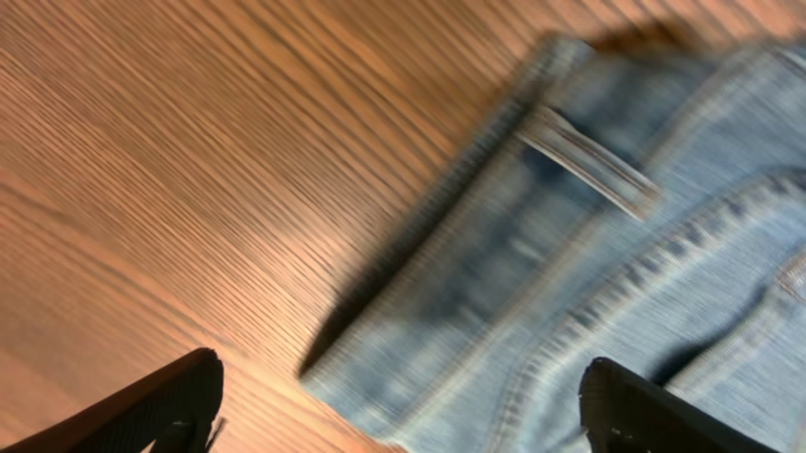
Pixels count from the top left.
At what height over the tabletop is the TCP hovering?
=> 0.096m
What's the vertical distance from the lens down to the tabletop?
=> 0.172m
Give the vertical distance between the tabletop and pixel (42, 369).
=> 0.000m
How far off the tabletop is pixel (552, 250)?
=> 0.043m
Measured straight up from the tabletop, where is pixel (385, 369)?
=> 0.054m
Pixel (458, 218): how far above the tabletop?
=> 0.033m
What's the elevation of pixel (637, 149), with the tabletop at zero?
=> 0.041m
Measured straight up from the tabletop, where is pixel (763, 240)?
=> 0.039m
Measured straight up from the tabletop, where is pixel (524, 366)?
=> 0.042m
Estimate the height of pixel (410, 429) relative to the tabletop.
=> 0.058m
